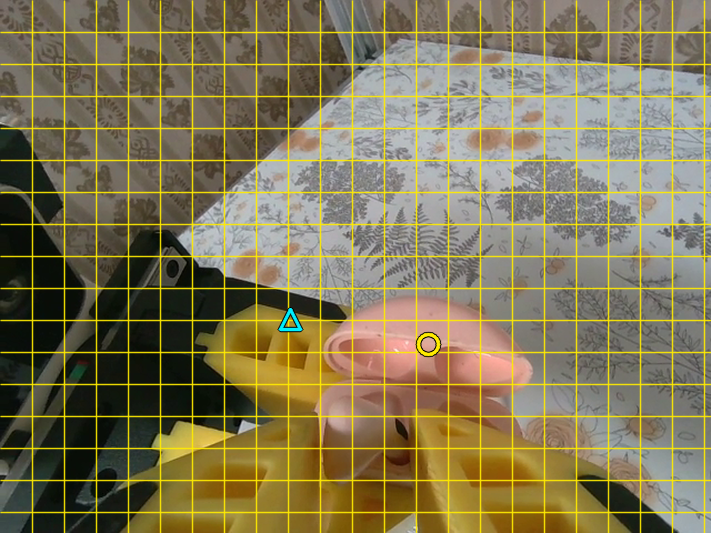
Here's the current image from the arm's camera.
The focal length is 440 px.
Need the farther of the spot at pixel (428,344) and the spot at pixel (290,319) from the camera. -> spot at pixel (290,319)
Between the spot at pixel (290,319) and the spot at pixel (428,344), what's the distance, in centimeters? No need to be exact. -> 4
